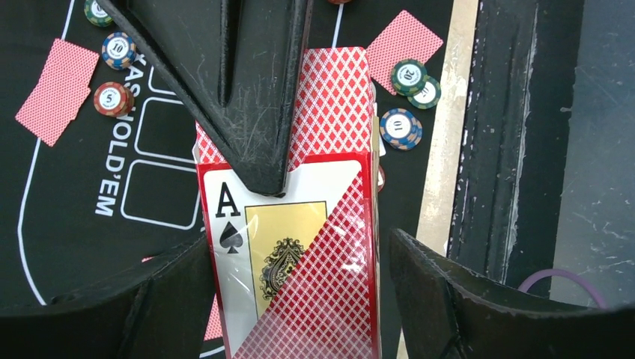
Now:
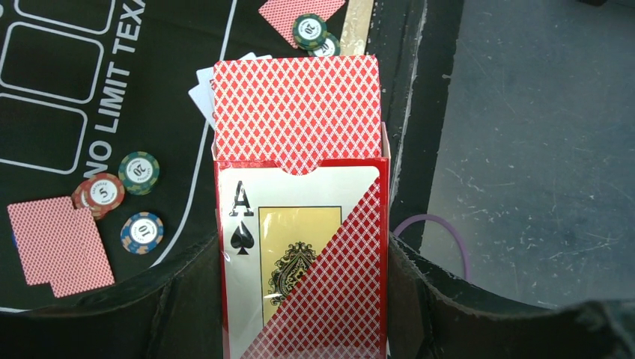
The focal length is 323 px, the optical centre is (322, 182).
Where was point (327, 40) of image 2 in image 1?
[427, 83]
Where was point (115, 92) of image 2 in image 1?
hidden
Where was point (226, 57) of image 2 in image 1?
hidden
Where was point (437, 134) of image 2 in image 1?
[559, 174]
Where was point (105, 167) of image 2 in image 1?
hidden
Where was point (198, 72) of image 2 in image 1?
hidden
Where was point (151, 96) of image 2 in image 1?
hidden
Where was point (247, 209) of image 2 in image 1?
moved
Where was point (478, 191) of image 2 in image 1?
[619, 239]
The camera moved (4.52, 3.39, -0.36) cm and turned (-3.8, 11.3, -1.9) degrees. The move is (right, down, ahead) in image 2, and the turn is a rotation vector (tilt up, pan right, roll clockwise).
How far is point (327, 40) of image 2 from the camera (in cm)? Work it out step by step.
In image 1: (427, 83)
Lens distortion: small
Without the rotation = (427, 83) rotated by (3.8, -11.3, 1.9) degrees = (365, 66)
Disparity in x = 365 − 327 = 38 px
Pixels from centre = 365 − 322 = 43 px
Depth = (focal length × move right − pixels from centre × move ahead) / disparity = (323 × 4.52 − 43 × (-0.36)) / 38 = (1459.96 − (-15.48)) / 38 = 1475.44 / 38 = 38.8 cm
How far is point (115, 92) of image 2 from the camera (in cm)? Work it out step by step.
In image 1: hidden, so can't triangulate
Depth ≈ 35.2 cm
